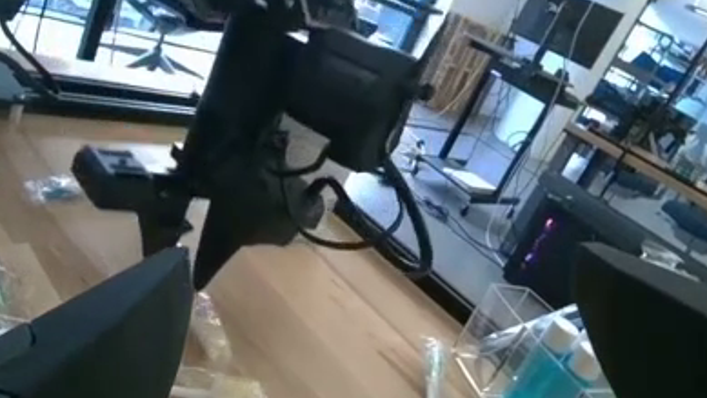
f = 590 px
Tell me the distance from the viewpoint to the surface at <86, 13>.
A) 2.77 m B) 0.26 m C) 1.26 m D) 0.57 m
A
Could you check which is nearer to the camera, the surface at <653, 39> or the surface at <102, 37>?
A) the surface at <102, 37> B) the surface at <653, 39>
A
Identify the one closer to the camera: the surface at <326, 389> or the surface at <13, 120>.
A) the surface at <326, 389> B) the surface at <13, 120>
A
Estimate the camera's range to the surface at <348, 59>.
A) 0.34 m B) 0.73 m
A
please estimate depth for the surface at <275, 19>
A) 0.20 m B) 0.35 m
B
